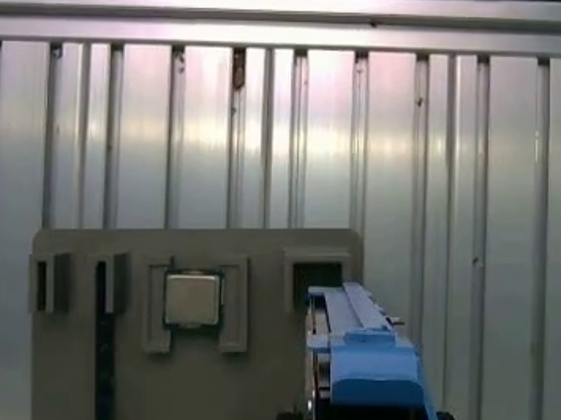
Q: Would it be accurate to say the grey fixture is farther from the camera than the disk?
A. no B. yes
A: B
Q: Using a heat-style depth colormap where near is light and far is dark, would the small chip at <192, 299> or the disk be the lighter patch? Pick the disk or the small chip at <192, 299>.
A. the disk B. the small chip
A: A
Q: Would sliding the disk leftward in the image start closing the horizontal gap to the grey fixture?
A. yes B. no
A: A
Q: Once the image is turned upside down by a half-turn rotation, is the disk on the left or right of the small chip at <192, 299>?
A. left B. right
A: A
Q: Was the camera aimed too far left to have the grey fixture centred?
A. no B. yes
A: A
